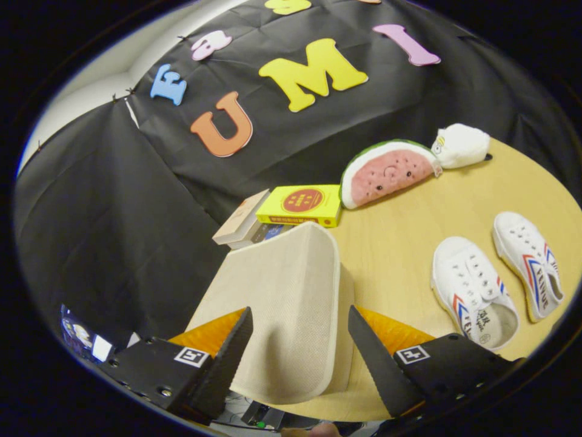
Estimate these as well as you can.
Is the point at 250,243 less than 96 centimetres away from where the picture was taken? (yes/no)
Yes
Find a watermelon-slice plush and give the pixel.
390,172
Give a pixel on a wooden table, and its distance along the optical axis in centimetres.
397,243, 35.3 centimetres
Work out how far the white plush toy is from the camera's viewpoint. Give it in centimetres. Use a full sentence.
From where the picture was taken, the white plush toy is about 32.7 centimetres away.
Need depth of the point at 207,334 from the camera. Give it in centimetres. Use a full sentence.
From where the picture was taken, the point at 207,334 is about 9.3 centimetres away.
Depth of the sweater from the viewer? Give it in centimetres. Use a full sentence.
No sweater in view, so I can't say.
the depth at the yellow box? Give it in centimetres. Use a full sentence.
The yellow box appears at a camera distance of 58.5 centimetres.
